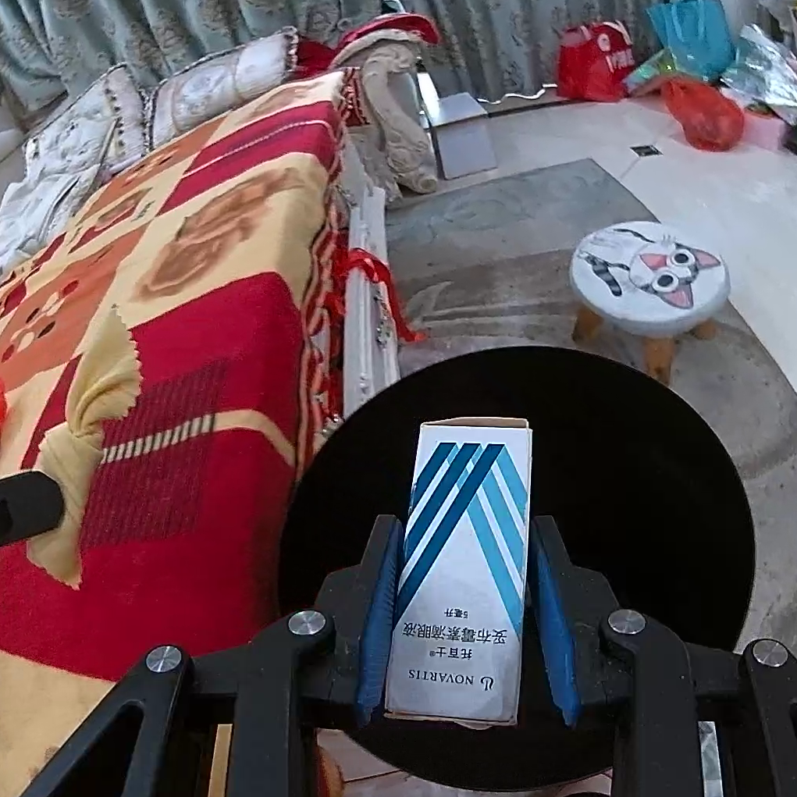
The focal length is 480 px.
> Can you tell whether the white-and-blue medicine carton is broader than 5 cm? Write 1 for yes and 0 for no.
0
> Depth check: which is nearer the camera, the bed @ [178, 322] or the white-and-blue medicine carton? Reply in plain English.
Checking the bed against the white-and-blue medicine carton, the one with less depth is the white-and-blue medicine carton.
> From this vantage point, how far off is the round black bin? Reply in plain English.
The camera sees the round black bin at a depth of 23.4 cm.
